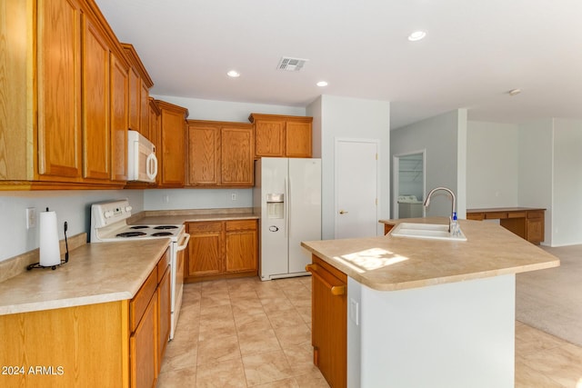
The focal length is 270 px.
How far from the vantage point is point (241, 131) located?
4.12 m

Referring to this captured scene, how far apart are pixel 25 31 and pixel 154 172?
171 cm

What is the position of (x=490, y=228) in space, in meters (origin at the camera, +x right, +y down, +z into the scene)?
(1.83, 0.32, 2.49)

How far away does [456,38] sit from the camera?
2.46 meters

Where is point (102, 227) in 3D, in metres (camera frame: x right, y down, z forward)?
(-1.58, 0.28, 2.27)

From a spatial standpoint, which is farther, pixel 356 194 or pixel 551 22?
pixel 356 194

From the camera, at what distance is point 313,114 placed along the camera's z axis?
434 cm

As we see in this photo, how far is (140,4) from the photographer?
2004mm

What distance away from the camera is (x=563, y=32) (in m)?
2.36

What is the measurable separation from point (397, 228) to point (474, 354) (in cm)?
107

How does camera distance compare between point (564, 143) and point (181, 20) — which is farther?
point (564, 143)

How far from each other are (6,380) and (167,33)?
8.21ft

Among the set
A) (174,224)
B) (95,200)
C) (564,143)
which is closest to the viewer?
(95,200)

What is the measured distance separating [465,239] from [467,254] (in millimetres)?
451

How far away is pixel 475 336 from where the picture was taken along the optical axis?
1.56 m

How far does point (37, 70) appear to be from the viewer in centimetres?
105

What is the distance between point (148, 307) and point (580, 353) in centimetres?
320

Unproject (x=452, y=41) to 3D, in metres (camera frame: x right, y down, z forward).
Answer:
(1.48, -1.40, 2.50)

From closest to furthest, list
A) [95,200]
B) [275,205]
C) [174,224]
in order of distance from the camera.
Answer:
1. [95,200]
2. [174,224]
3. [275,205]

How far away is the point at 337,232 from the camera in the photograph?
416 cm

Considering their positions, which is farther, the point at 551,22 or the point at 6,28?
the point at 551,22

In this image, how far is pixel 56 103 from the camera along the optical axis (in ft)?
3.84

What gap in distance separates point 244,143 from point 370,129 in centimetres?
199
